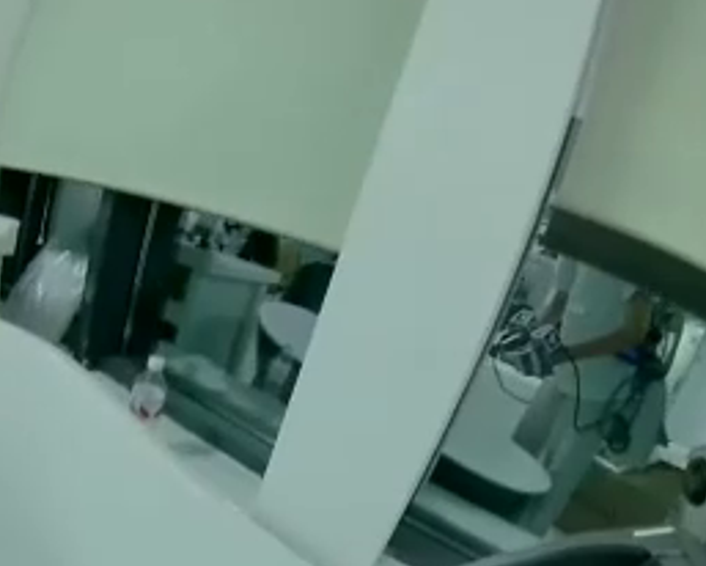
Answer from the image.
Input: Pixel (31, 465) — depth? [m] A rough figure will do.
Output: 0.60 meters
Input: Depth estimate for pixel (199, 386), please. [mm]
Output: 1116 millimeters
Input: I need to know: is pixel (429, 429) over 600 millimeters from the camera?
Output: no
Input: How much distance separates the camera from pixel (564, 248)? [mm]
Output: 705 millimeters
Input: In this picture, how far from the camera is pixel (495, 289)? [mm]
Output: 479 millimeters
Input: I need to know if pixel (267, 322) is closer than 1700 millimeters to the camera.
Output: yes
